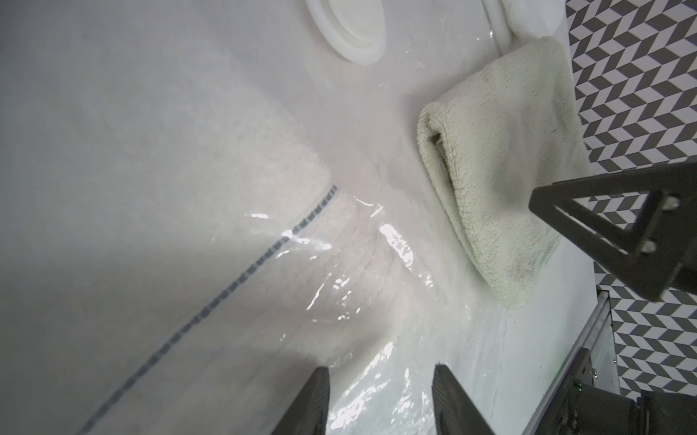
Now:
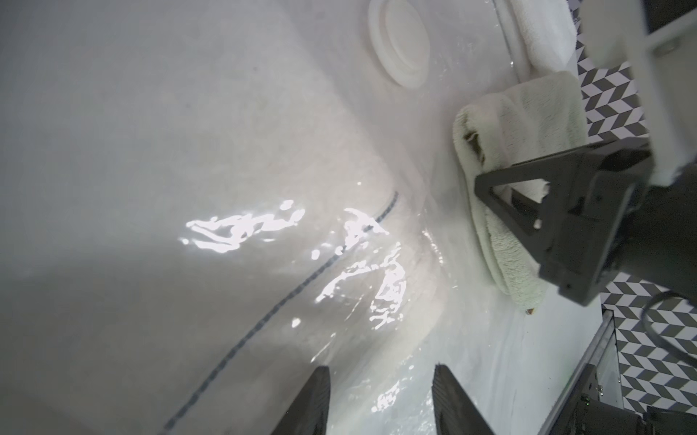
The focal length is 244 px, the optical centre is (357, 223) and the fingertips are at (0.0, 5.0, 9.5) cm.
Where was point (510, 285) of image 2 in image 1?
[489, 280]
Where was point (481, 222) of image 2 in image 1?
[456, 217]
